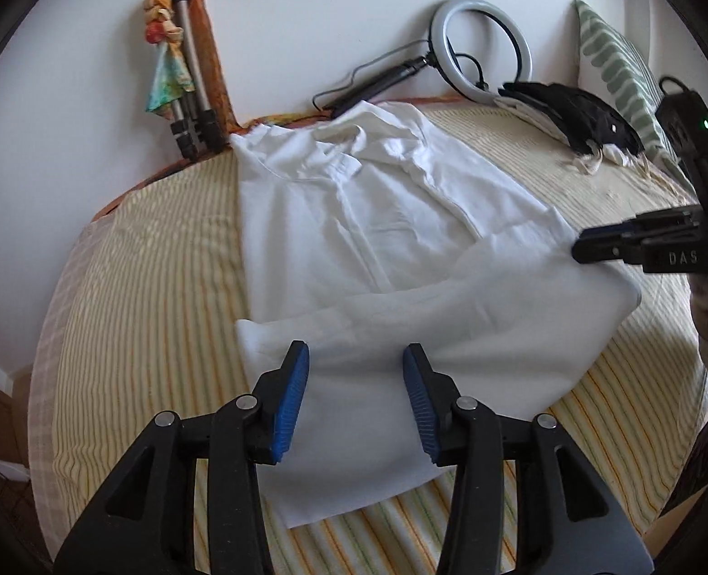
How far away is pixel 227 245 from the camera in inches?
7.77

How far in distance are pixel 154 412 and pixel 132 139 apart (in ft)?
1.425

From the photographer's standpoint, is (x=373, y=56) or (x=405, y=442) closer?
(x=405, y=442)

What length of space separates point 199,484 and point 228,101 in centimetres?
43.2

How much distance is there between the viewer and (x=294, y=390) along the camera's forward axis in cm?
9.1

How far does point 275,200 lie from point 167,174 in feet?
0.859

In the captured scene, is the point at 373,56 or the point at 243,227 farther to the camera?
the point at 373,56

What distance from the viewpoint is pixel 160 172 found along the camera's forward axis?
0.358 meters

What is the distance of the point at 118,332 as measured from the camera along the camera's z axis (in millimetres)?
159

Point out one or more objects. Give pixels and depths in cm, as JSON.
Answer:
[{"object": "striped yellow bedspread", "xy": [139, 283], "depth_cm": 18.8}]

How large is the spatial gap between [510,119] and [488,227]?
1.055ft

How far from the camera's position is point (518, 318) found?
126 mm

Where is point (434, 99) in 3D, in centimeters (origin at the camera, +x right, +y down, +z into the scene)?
(14.8, -34.2, 41.1)

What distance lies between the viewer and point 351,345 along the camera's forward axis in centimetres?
12.0

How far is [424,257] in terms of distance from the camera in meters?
0.166

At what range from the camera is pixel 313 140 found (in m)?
0.265

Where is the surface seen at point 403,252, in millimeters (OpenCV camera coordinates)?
(30, -22, 170)

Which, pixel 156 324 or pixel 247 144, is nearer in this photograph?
pixel 156 324
